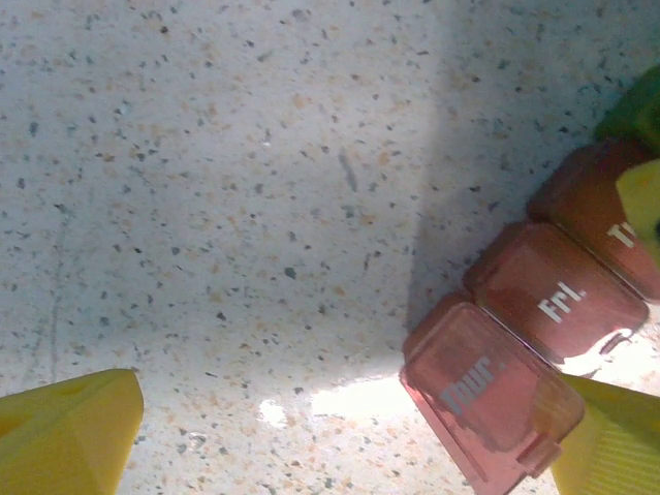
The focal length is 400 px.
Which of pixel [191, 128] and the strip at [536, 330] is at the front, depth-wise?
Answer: Going with the strip at [536, 330].
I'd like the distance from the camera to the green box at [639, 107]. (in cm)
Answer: Around 9.8 cm.
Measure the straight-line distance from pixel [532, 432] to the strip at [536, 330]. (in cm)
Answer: Around 2.5 cm.
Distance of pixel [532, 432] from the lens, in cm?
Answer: Close to 10.0 cm.
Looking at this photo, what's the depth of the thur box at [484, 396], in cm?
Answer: It's about 10.6 cm away.
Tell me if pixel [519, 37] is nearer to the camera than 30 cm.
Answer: yep
